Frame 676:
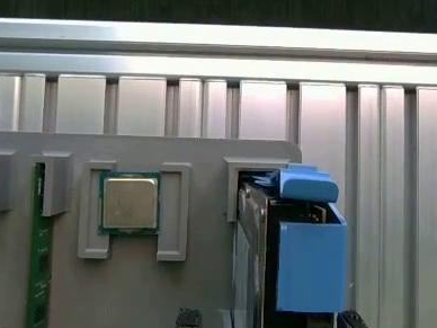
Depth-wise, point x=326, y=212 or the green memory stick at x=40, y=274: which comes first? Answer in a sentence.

Point x=326, y=212 is closer to the camera.

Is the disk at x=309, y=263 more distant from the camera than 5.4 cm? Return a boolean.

True

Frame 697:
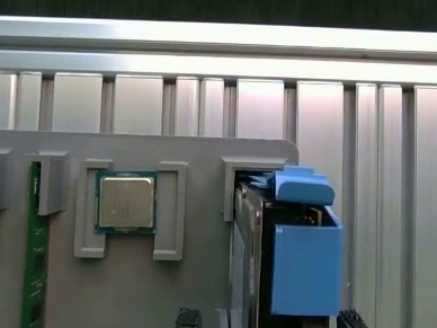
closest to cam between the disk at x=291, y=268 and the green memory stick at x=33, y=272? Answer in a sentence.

Pretty sure it's the disk.

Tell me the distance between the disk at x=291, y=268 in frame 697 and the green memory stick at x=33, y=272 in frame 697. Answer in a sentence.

I get 18.6 cm.

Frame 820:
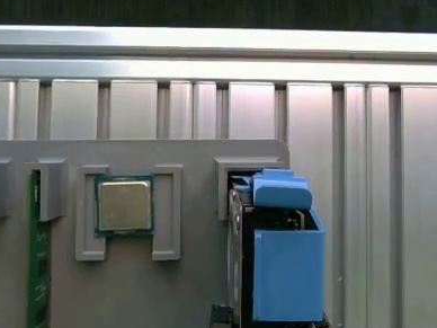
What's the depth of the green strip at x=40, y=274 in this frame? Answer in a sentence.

The green strip at x=40, y=274 sits about 27.8 cm away.

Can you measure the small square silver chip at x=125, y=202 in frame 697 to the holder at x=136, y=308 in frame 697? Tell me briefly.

roughly 6.8 cm

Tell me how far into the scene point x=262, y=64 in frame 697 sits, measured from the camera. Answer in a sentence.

I'd say 28.9 cm.

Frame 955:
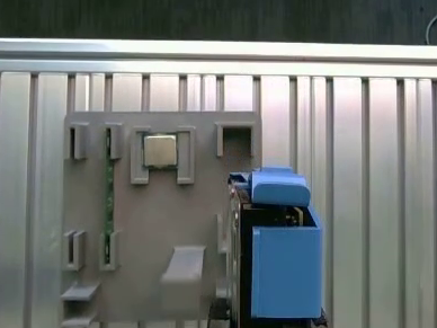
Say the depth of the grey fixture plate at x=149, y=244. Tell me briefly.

Approximately 47.2 cm.

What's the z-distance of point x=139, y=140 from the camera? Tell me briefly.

Depth: 46.0 cm.

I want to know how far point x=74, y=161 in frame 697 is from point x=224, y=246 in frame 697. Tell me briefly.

Roughly 10.7 cm.

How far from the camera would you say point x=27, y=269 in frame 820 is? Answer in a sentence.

The camera is 26.7 cm from point x=27, y=269 in frame 820.

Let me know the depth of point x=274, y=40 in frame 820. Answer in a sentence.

I'd say 29.7 cm.

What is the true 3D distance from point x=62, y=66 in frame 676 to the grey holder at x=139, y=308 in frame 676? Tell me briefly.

Roughly 16.1 cm.

